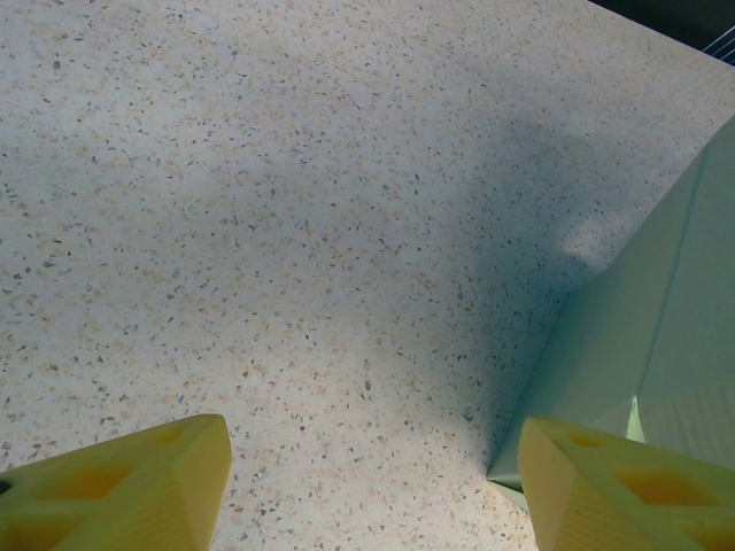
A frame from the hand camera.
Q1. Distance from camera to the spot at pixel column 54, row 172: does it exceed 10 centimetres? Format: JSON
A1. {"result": true}

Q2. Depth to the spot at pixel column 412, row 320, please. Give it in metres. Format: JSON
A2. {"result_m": 0.264}

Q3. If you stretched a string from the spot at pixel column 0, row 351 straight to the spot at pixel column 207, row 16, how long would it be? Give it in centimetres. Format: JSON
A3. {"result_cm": 22.1}

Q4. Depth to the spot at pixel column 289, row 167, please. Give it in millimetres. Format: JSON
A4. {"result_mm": 265}

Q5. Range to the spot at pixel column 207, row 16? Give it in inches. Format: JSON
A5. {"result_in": 10.9}

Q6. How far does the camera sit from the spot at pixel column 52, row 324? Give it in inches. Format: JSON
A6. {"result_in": 7.6}

